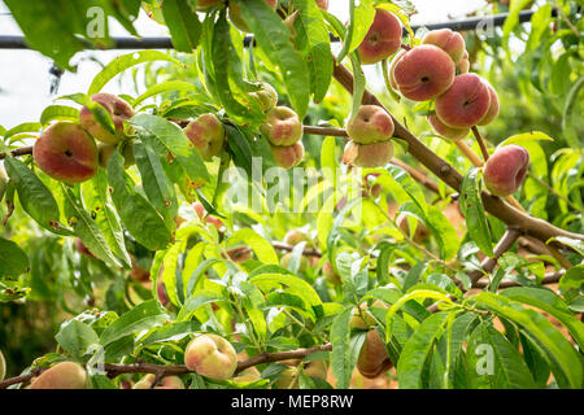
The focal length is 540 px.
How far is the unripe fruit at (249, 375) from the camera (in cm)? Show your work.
Edge pixels: (235, 381), (259, 371)
True size ≈ 3.4 cm
Size in pixels = √((259 − 235)² + (381 − 371)²) = 26 px
Distance = focal length × true size / size in pixels = 540 × 3.4 / 26 = 70.6 cm
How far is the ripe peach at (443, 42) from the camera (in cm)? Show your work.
Edge pixels: (426, 32), (466, 55)
True size ≈ 5.8 cm
Size in pixels = √((466 − 426)² + (55 − 32)²) = 46 px
Distance = focal length × true size / size in pixels = 540 × 5.8 / 46 = 68.1 cm
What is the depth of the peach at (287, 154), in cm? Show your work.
Edge pixels: (273, 158), (304, 152)
True size ≈ 3.7 cm
Size in pixels = √((304 − 273)² + (158 − 152)²) = 32 px
Distance = focal length × true size / size in pixels = 540 × 3.7 / 32 = 62.4 cm
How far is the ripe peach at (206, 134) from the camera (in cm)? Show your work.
Edge pixels: (193, 119), (218, 155)
True size ≈ 4.8 cm
Size in pixels = √((218 − 193)² + (155 − 119)²) = 44 px
Distance = focal length × true size / size in pixels = 540 × 4.8 / 44 = 58.9 cm
